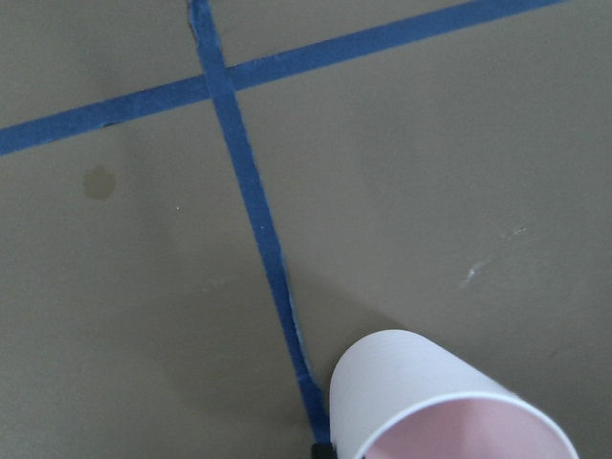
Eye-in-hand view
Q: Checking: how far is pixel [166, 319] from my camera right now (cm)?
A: Depth: 19.6 cm.
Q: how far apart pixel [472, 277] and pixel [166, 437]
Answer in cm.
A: Just about 16.1 cm.
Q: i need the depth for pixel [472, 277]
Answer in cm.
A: 21.2 cm from the camera.
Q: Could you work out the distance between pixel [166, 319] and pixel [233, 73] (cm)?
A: About 11.0 cm, straight-line.
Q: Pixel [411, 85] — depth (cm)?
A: About 19.4 cm from the camera.
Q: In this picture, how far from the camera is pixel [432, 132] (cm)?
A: Around 19.8 cm.
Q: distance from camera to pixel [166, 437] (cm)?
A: The depth is 20.5 cm.
